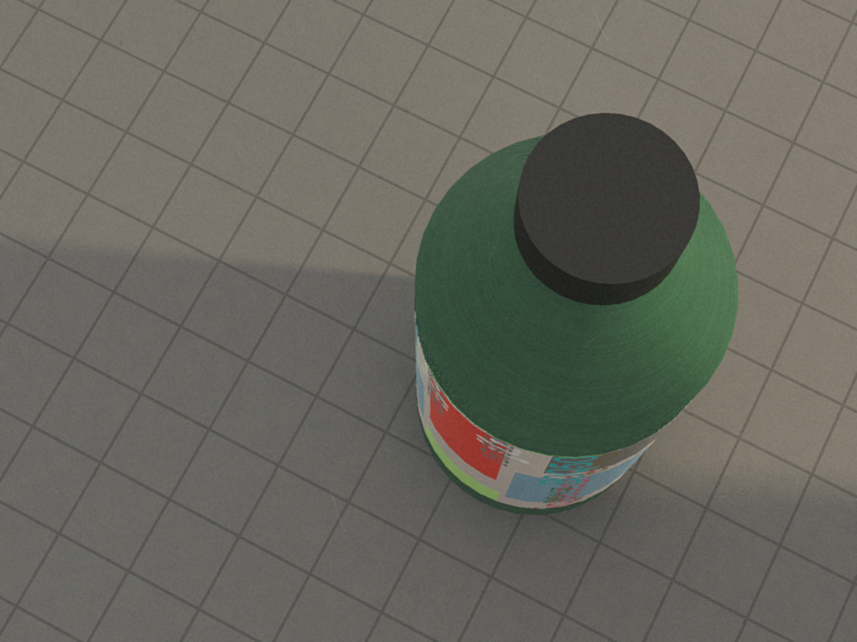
What's the depth to pixel (x=304, y=385)?
(A) 1.825 m (B) 0.842 m (C) 0.389 m

C

Estimate, in the real 3D scene, the distance from the bottle @ (x=567, y=311) to pixel (x=304, y=385).
(A) 0.073 m (B) 0.158 m (C) 0.340 m (D) 0.734 m

B

Could you estimate how much farther pixel (x=317, y=296) is from the camera than the bottle @ (x=567, y=311)?
(A) 0.318 m (B) 0.104 m (C) 0.219 m (D) 0.151 m

D

From this vantage point, how far off is pixel (x=469, y=466)?
(A) 0.714 m (B) 0.337 m (C) 0.159 m (D) 1.515 m

B

How much distance separates the camera from pixel (x=432, y=395)?
(A) 0.309 m (B) 0.098 m (C) 0.174 m

A

